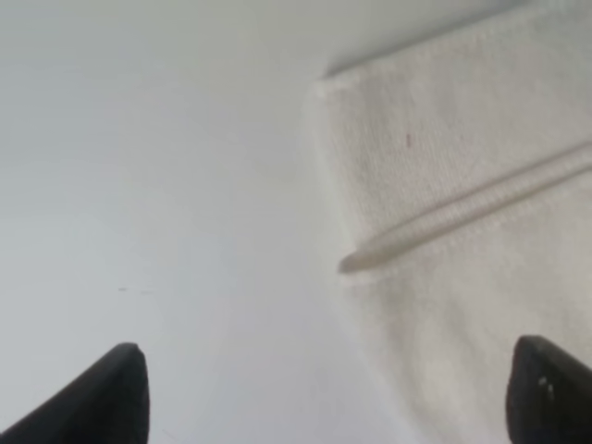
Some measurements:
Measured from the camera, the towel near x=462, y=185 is 21.7cm away.
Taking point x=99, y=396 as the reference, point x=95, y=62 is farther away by 12.9cm.
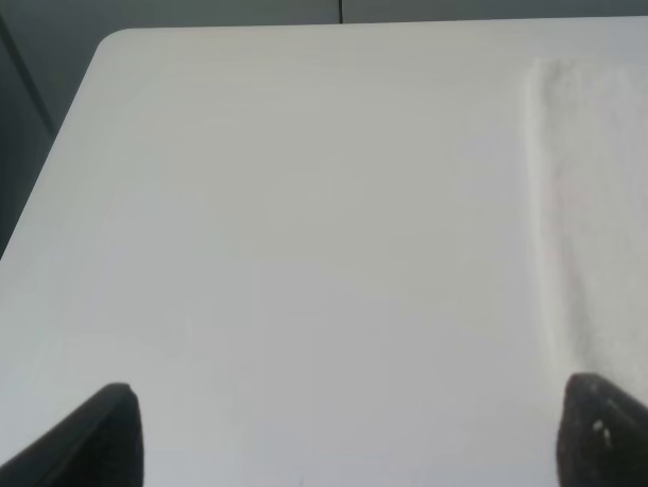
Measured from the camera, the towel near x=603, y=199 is 50.2cm away.
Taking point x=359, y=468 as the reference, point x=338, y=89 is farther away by 22.1cm.
